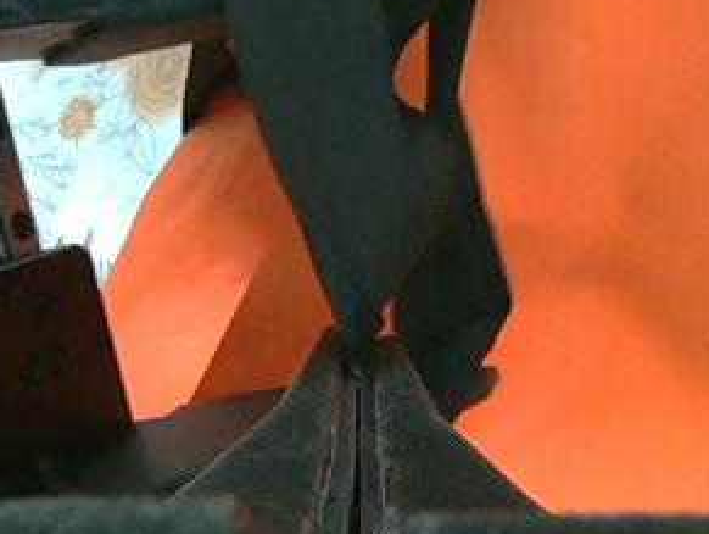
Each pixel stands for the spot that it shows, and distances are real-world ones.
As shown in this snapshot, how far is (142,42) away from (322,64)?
3.2cm

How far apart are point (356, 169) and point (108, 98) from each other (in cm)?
27.5

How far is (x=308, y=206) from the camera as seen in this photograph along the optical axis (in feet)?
0.47

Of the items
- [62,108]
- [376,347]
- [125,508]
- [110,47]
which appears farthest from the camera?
[62,108]

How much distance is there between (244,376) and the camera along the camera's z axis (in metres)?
0.21

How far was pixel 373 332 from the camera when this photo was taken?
0.14m

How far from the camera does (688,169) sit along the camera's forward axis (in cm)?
20.4

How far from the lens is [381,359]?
129 mm

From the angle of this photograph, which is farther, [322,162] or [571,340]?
[571,340]

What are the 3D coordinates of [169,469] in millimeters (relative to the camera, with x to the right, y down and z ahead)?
(-29, 32, 152)

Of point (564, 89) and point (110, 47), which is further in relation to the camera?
point (564, 89)

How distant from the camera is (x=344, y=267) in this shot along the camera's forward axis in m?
0.14

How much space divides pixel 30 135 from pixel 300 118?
12.40 inches

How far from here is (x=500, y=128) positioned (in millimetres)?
217

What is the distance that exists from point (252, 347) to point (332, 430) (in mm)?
109

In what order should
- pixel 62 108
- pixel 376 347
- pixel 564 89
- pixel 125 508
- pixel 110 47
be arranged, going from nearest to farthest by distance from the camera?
pixel 125 508 → pixel 376 347 → pixel 110 47 → pixel 564 89 → pixel 62 108

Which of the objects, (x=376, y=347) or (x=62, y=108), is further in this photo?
(x=62, y=108)

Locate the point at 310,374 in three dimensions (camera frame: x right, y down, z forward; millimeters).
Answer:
(-5, 14, 123)

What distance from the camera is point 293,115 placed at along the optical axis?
0.14 metres

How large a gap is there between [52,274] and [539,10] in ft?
0.39

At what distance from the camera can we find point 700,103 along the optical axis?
0.20 meters

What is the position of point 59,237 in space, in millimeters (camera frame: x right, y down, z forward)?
(-122, -12, 401)
